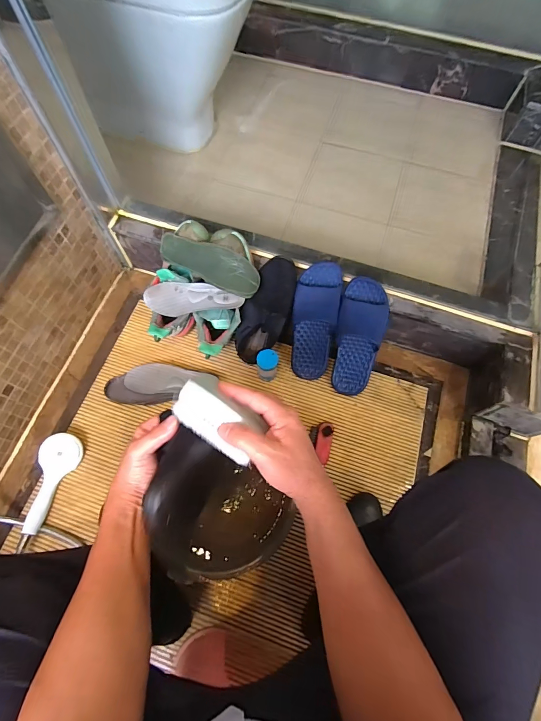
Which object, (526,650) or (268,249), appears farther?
(268,249)

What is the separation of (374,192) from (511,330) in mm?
661

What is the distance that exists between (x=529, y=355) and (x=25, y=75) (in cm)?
110.1

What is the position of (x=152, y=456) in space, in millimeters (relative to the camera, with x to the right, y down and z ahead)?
(-146, 118, 427)

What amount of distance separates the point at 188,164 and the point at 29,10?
25.49 inches

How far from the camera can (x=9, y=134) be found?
604mm

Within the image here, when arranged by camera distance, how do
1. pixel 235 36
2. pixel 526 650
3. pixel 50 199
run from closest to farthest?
pixel 526 650 → pixel 50 199 → pixel 235 36

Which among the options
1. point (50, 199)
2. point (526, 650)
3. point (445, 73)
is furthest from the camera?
point (445, 73)

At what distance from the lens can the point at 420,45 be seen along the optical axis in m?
1.326

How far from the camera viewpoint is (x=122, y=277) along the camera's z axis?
3.346 feet

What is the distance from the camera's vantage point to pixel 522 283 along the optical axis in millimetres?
853

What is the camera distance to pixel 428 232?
107.8 centimetres

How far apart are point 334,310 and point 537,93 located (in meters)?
1.183

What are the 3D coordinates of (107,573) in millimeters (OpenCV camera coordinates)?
(-174, 228, 369)

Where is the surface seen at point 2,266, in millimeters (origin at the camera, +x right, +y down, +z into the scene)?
(-502, -176, 655)

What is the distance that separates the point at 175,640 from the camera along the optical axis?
659 millimetres

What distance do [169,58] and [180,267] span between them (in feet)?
1.970

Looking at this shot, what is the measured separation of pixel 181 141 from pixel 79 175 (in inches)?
20.88

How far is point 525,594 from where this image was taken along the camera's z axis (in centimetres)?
34.3

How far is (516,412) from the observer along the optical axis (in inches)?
28.97

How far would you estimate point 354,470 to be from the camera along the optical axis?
2.633 feet

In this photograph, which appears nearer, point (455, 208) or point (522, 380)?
point (522, 380)

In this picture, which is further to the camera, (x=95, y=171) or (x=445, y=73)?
(x=445, y=73)
